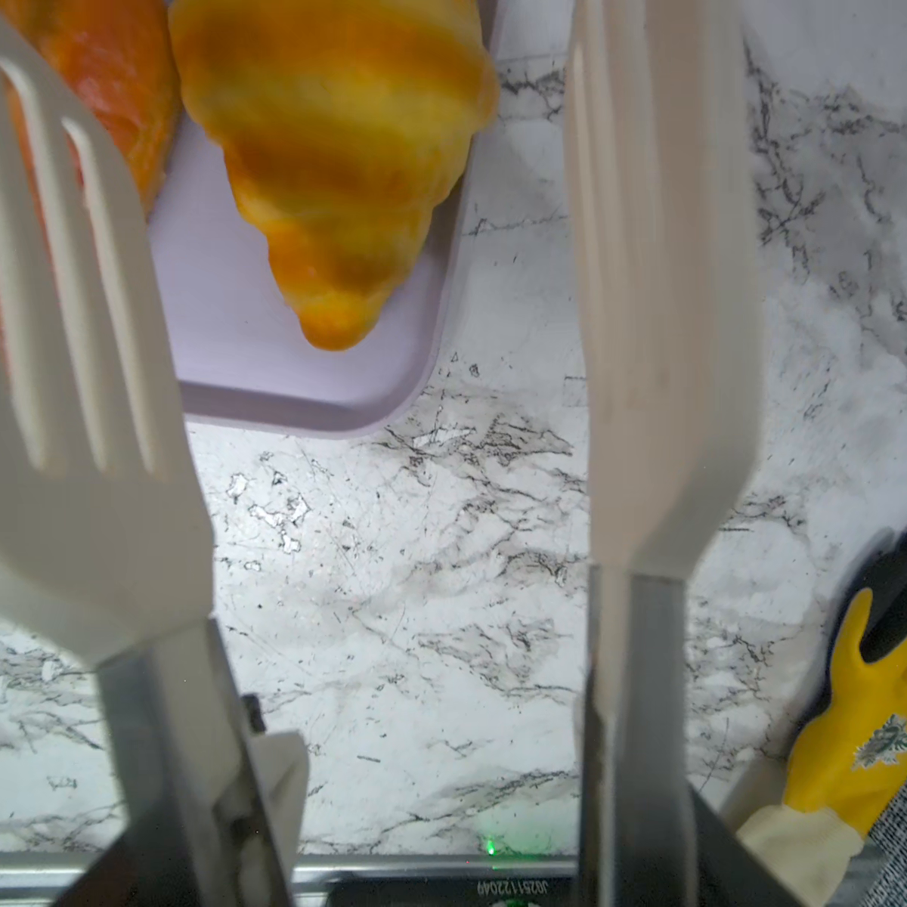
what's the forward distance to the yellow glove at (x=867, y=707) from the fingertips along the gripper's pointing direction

Approximately 4.7 inches.

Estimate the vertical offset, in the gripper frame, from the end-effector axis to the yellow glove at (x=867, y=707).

Down: 5.8 inches.

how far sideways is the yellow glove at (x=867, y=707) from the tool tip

Right: 8.9 inches.

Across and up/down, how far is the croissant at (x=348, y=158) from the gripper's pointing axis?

Left: 0.9 inches, then up: 3.5 inches.

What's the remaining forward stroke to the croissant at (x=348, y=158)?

Approximately 3.1 inches.

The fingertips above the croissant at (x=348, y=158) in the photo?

No.

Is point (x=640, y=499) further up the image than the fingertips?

Yes.

